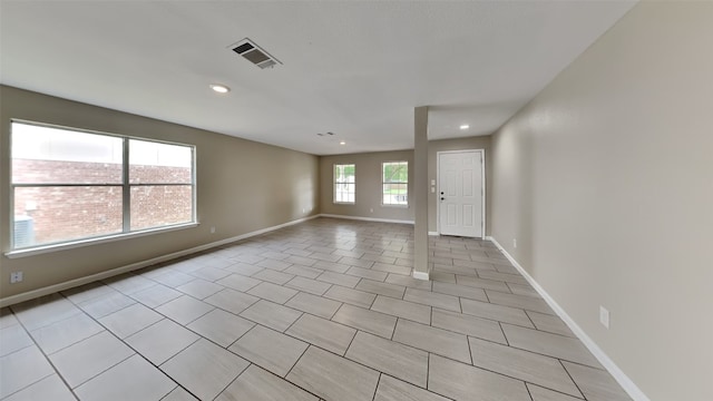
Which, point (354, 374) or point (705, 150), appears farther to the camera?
point (354, 374)

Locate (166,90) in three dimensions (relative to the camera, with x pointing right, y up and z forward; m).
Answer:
(-2.14, 1.23, 2.42)

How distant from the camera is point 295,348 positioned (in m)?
1.68

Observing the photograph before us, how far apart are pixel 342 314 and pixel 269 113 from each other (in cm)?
289

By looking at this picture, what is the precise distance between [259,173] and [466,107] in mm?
4698

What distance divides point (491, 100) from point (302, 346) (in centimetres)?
343

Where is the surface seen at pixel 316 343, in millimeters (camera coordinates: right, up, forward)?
(-318, -1150, 1729)

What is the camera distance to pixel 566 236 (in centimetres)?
197

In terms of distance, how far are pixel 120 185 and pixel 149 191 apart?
367 mm

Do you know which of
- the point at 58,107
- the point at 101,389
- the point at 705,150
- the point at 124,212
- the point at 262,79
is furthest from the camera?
the point at 124,212

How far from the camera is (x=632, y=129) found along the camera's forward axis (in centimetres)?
132

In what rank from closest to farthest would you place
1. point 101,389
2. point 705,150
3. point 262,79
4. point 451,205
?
point 705,150 → point 101,389 → point 262,79 → point 451,205

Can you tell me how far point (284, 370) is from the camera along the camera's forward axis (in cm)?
148

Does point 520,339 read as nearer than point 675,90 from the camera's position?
No

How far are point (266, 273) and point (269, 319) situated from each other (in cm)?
112

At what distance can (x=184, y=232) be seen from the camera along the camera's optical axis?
12.7 ft

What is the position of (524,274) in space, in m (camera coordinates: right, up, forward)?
(2.26, -1.00, 2.90)

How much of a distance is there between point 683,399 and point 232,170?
5889 mm

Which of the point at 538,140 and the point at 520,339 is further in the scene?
the point at 538,140

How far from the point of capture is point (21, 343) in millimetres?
1728

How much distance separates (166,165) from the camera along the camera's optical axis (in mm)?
3713

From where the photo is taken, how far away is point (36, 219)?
98.3 inches

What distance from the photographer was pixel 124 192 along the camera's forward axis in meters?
3.17
